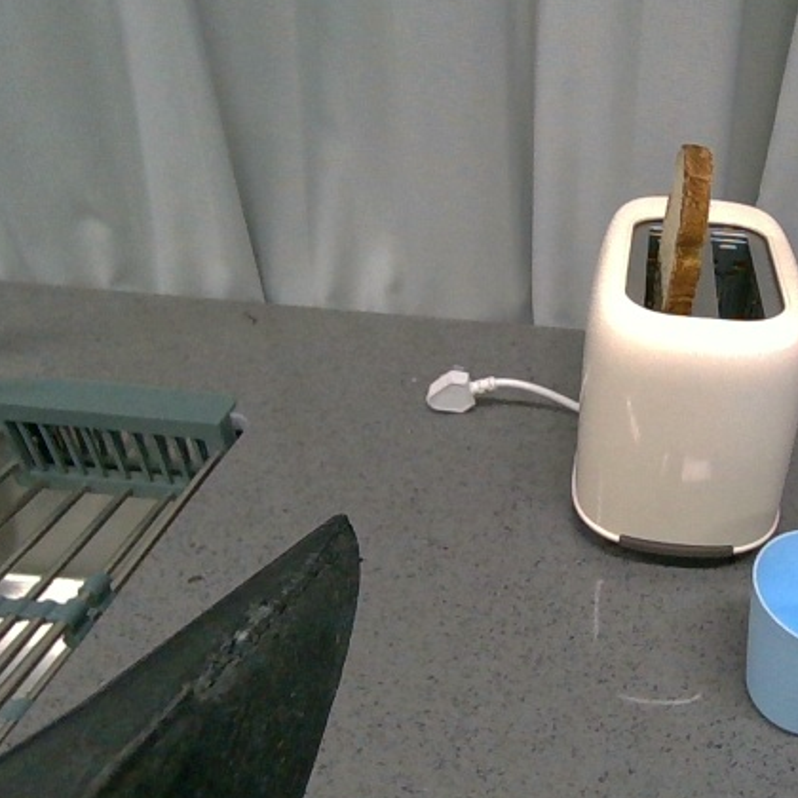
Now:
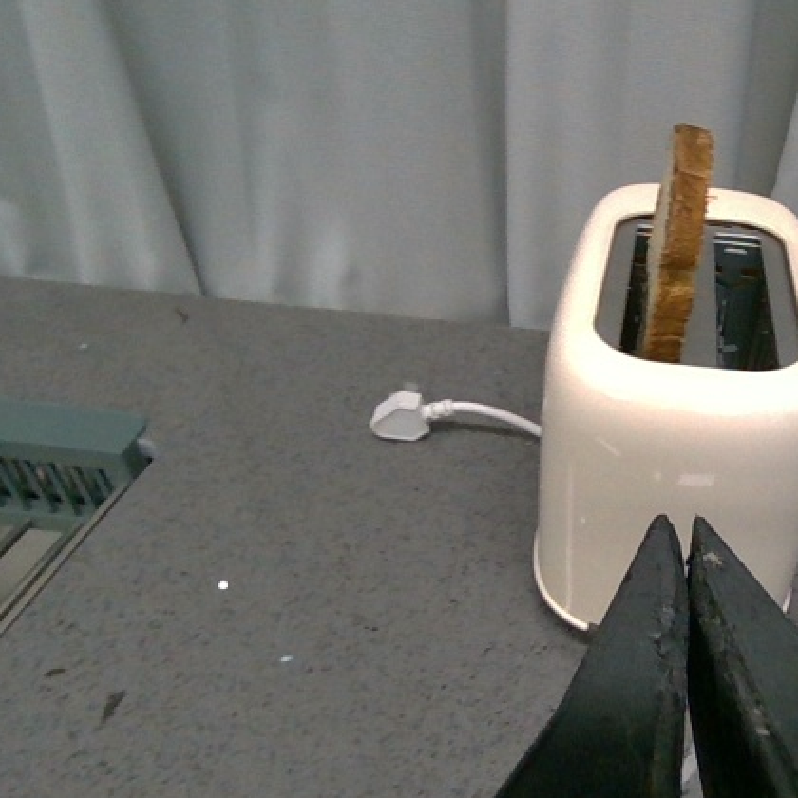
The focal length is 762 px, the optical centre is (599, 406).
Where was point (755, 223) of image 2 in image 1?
[742, 224]
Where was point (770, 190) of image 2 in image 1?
[754, 202]
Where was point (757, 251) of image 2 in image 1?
[745, 246]
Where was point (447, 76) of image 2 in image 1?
[486, 114]
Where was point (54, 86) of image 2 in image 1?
[155, 125]
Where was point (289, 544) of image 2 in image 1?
[368, 489]
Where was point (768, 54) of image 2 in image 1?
[749, 93]
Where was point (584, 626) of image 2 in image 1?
[616, 537]
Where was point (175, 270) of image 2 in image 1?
[244, 281]
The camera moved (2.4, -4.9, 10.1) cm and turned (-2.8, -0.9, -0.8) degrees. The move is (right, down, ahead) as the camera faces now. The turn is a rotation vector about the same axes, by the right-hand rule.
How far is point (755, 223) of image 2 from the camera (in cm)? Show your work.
In image 1: (742, 224)
Lens distortion: small
With the camera's turn undone = (742, 224) rotated by (2.8, 0.9, 0.8) degrees = (759, 186)
Disparity in y = 186 - 223 = -37 px
Pixels from centre = 186 - 406 = -220 px
Depth = (focal length * move down - pixels from centre * move ahead) / disparity = (762 * (-4.9) - (-220) * 10.1) / (-37) = (-3733.8 - (-2222)) / (-37) = -1511.8 / (-37) = 40.9 cm
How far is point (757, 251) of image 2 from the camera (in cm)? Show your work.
In image 1: (745, 246)
Lens distortion: small
With the camera's turn undone = (745, 246) rotated by (2.8, 0.9, 0.8) degrees = (762, 208)
Disparity in y = 208 - 251 = -43 px
Pixels from centre = 208 - 406 = -198 px
Depth = (focal length * move down - pixels from centre * move ahead) / disparity = (762 * (-4.9) - (-198) * 10.1) / (-43) = (-3733.8 - (-1999.8)) / (-43) = -1734 / (-43) = 40.3 cm
